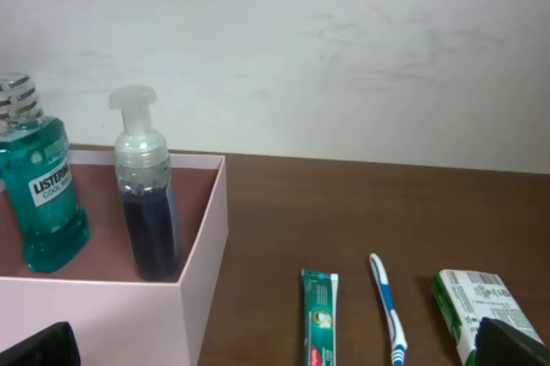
Which do the jaws come closer to, the toothpaste @ column 320, row 283 or the teal Listerine mouthwash bottle @ column 28, row 150?
A) the teal Listerine mouthwash bottle B) the toothpaste
Answer: B
